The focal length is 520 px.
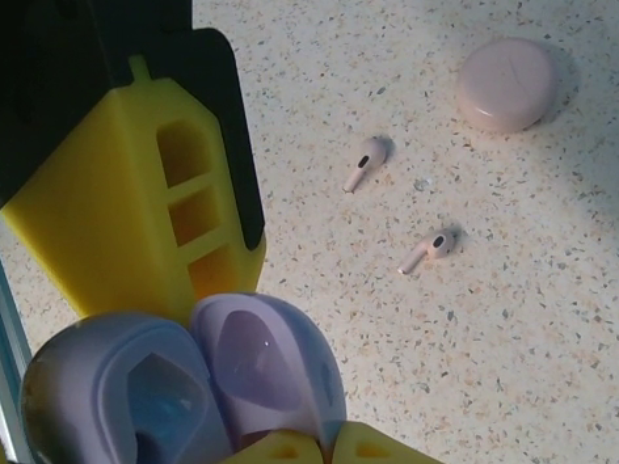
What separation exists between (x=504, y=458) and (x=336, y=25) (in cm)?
26.4

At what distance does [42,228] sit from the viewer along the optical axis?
0.316ft

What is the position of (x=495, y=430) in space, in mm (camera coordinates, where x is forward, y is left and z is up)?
(237, -88, -95)

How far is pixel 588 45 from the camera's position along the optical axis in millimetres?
265

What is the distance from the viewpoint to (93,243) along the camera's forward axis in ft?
0.294

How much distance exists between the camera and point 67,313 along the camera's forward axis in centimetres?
35.6

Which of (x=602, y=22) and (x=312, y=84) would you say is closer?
(x=602, y=22)

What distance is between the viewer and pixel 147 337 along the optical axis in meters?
0.073

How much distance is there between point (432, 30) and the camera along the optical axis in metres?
0.301

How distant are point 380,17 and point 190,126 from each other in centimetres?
26.2

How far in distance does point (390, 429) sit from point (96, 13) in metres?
0.234

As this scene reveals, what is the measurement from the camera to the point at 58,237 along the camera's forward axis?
0.311 ft

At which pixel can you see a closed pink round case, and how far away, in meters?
(506, 81), 0.256 meters

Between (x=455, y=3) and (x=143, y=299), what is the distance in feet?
0.916

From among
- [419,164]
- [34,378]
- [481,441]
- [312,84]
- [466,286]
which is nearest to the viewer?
[34,378]

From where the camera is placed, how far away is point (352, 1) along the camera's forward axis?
0.327m

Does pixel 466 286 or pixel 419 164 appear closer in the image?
pixel 466 286

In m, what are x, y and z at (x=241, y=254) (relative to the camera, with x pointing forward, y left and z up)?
(0.097, 0.013, -0.004)
